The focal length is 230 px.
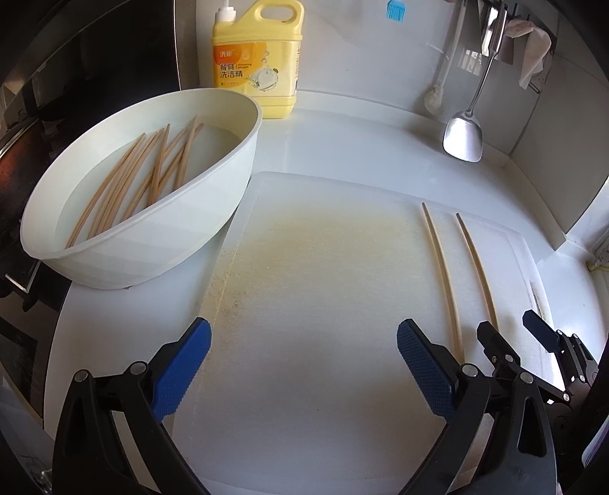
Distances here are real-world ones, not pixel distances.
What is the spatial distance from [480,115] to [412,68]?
19.6 centimetres

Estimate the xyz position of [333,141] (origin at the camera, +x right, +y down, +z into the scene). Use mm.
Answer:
(43, -168, 315)

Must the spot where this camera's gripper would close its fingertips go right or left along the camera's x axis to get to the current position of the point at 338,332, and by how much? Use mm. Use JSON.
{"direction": "right", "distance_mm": 22}

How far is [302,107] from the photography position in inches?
15.18

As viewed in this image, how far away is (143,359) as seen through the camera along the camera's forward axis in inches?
4.96

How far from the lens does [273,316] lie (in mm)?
151

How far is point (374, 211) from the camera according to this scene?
0.218 m

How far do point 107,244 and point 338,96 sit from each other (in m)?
0.434

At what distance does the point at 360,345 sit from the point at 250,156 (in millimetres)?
166

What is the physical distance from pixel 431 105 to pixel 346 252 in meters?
0.393

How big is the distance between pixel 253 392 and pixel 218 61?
414 mm

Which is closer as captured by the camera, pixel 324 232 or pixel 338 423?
pixel 338 423

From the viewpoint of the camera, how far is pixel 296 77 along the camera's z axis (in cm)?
29.6

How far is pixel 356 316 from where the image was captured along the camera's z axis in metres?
0.155

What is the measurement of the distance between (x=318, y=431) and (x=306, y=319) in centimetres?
7.6

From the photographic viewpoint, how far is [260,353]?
13.6 centimetres

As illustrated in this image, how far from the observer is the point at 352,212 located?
0.701 ft

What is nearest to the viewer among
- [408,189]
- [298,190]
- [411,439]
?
[411,439]

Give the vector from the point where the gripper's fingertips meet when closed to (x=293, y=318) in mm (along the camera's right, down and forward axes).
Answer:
(-7, 7, 21)

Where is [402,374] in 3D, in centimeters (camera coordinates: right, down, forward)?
(6.5, 8.1, 13.2)

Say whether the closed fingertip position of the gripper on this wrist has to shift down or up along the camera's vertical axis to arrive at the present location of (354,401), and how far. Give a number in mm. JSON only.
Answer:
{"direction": "down", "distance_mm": 56}

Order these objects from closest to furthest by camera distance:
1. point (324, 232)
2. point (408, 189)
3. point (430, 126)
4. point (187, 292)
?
point (187, 292), point (324, 232), point (408, 189), point (430, 126)

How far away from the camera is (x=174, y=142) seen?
24.3cm

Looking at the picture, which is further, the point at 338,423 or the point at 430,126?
the point at 430,126

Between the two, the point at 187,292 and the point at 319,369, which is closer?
the point at 319,369

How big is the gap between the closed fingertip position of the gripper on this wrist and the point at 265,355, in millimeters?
38

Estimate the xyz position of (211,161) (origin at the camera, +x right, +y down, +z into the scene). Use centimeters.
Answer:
(-10.2, -10.1, 22.5)
